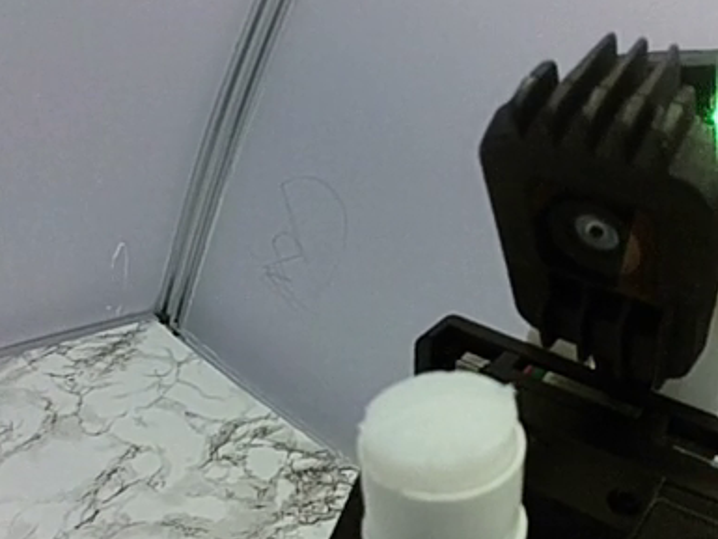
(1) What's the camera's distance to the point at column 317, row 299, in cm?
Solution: About 74 cm
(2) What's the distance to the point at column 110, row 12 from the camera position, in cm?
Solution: About 56 cm
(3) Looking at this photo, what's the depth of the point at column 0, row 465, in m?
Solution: About 0.47 m
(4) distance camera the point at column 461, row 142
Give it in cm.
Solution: About 63 cm
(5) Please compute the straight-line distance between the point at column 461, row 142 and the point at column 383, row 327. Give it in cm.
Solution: About 22 cm
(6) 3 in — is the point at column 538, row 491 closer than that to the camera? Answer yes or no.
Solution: No
